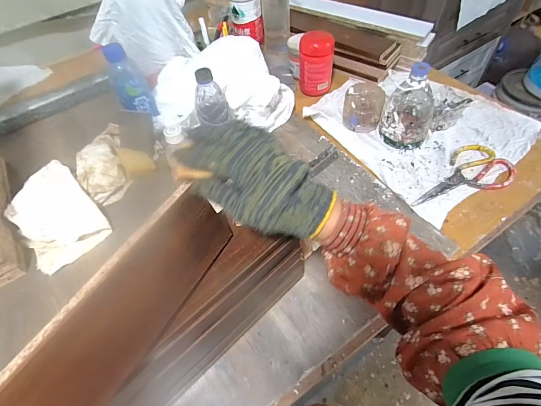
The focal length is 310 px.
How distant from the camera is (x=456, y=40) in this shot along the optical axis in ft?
5.15

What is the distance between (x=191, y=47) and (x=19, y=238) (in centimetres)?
59.3

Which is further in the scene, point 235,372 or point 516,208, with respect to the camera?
point 516,208

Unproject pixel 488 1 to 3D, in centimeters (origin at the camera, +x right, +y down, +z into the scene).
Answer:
(106.7, -98.3, 152.7)

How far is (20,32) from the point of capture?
3.189 ft

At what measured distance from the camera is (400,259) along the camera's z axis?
279 millimetres

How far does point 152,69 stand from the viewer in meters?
0.81

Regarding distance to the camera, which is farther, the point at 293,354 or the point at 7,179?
the point at 7,179

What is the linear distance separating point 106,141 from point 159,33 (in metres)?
0.29

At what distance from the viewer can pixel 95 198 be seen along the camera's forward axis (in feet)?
2.11

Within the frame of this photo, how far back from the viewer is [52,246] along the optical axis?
0.61 m

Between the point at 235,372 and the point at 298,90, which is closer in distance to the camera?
the point at 235,372

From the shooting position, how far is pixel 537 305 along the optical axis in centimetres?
149.4

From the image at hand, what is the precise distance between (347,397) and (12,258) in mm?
1198

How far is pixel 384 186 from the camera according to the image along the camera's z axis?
65.2 centimetres

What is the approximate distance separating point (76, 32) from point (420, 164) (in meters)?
1.15

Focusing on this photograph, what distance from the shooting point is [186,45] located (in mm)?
810

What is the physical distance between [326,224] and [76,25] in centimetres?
118.4

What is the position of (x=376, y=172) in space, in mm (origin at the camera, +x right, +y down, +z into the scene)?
(231, -68, 682)

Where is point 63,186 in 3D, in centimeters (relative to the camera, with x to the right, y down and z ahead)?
(-42.5, -3.3, 64.2)

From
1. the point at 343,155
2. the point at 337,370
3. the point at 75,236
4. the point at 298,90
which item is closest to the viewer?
the point at 75,236

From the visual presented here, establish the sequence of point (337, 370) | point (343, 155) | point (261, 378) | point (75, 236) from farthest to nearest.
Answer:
point (337, 370) > point (343, 155) > point (75, 236) > point (261, 378)
